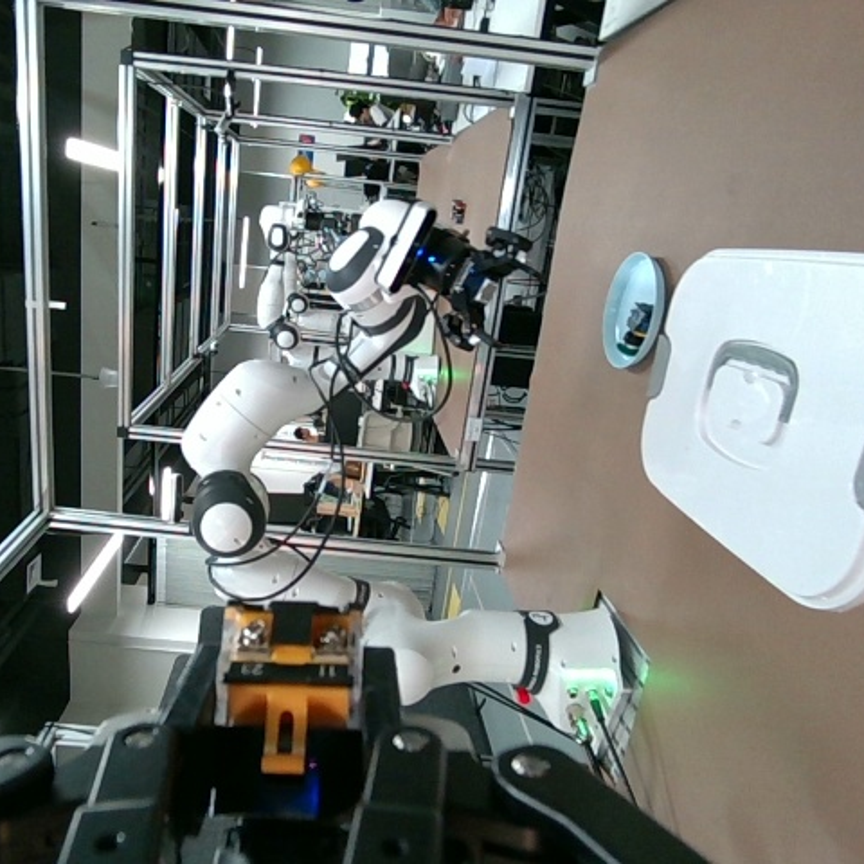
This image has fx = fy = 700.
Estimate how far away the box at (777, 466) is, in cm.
54.2
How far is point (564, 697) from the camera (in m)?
1.035
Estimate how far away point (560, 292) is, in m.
1.541
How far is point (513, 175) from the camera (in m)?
2.215
